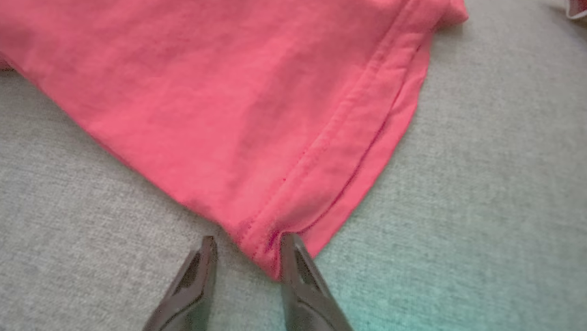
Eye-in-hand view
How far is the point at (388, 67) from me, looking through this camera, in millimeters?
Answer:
The camera is 150 millimeters from the point at (388, 67).
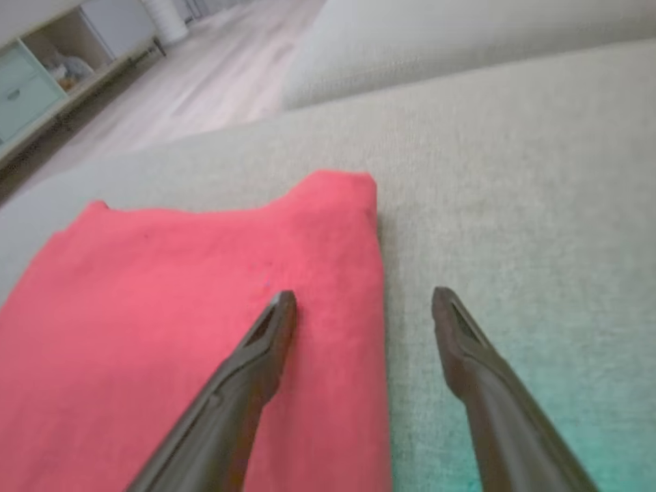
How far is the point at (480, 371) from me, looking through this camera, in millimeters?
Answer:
The camera is 71 millimeters from the point at (480, 371).
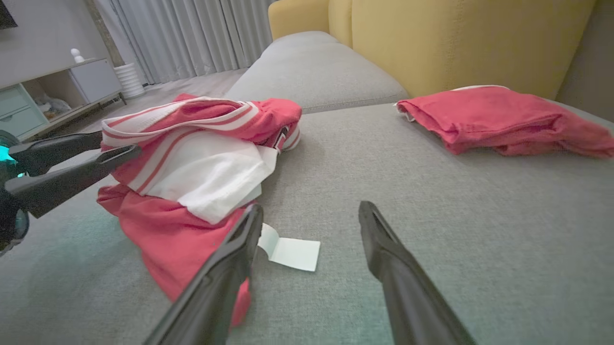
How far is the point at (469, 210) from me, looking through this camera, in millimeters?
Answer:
The camera is 186 millimeters from the point at (469, 210).
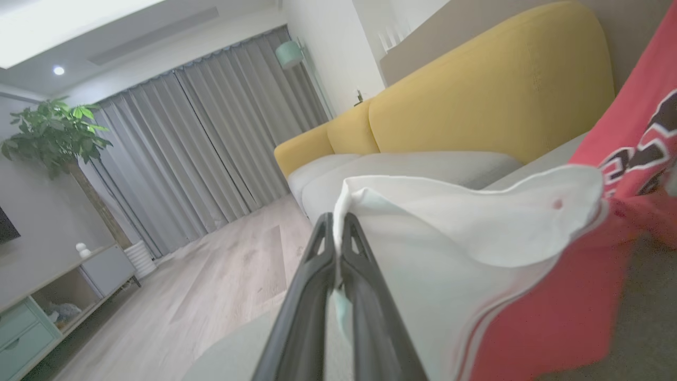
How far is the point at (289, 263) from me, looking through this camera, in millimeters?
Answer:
The camera is 1531 millimeters from the point at (289, 263).
